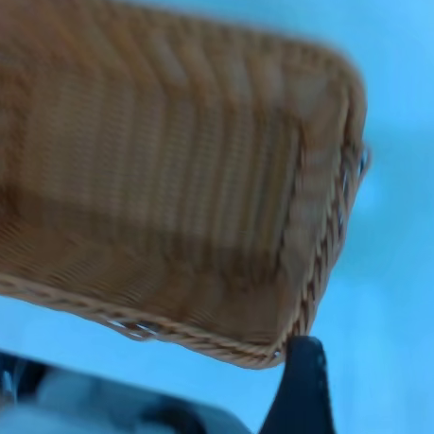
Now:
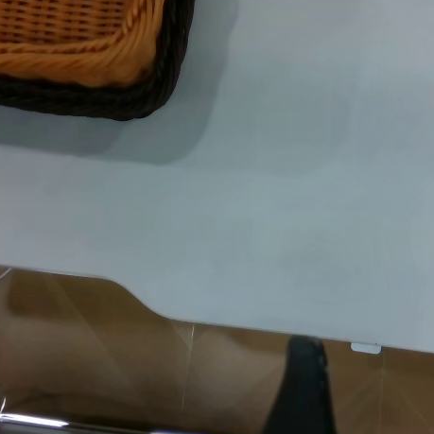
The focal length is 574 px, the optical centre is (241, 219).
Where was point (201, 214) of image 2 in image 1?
hidden
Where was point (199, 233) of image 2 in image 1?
hidden
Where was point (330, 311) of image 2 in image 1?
out of view
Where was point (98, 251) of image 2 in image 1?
[221, 388]
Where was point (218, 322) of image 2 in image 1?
out of view
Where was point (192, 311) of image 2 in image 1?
out of view
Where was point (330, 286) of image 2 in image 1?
out of view
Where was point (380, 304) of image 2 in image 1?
out of view
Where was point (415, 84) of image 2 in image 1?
out of view
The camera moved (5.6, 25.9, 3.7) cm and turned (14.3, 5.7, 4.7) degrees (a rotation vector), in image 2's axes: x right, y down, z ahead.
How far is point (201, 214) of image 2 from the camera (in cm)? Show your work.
Same point in image 1: hidden, so can't triangulate
Estimated depth ~ 43.1 cm
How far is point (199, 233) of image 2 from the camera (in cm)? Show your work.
Same point in image 1: hidden, so can't triangulate
Estimated depth ~ 42.9 cm
